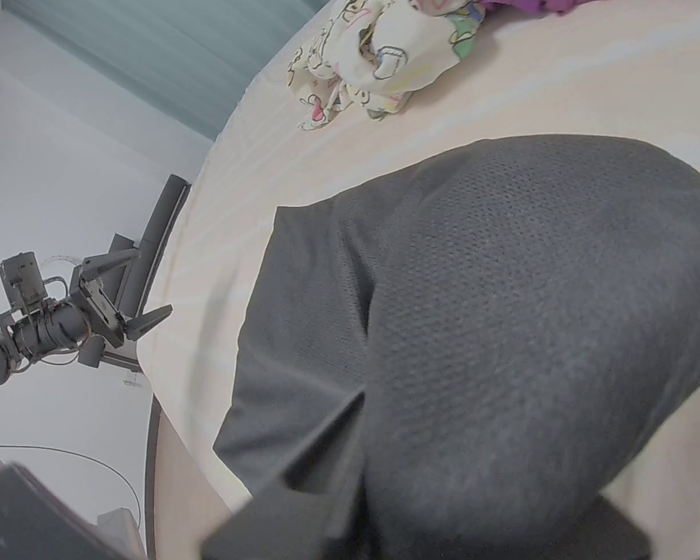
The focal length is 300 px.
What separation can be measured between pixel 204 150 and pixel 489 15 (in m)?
2.87

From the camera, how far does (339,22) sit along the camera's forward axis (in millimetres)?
199

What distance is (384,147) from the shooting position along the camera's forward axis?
21.2 centimetres

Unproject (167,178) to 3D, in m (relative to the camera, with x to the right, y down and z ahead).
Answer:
(-1.599, -0.794, 2.332)

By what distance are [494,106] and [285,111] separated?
1.512 ft

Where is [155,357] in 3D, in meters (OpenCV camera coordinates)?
(-0.487, 0.202, 0.701)

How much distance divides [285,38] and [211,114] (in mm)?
1100

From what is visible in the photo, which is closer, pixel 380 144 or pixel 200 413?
pixel 380 144

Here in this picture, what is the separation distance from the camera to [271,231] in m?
0.33

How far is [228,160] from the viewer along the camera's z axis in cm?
77.6

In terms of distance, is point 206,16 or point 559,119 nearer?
point 559,119

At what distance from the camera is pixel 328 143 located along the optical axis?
0.959ft

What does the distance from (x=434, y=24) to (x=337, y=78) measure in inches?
6.64

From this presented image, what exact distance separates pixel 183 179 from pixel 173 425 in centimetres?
248.8

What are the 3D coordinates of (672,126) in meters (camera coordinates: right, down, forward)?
(0.128, -0.058, 0.064)

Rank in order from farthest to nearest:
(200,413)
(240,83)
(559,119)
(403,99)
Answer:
(240,83), (200,413), (403,99), (559,119)

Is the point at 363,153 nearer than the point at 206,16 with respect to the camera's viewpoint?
Yes

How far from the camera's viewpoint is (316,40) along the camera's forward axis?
235mm

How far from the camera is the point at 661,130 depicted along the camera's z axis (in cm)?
6.8

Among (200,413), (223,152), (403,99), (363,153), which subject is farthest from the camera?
(223,152)

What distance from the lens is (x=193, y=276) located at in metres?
0.59

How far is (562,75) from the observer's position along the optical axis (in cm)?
10.8

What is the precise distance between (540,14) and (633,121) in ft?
0.42
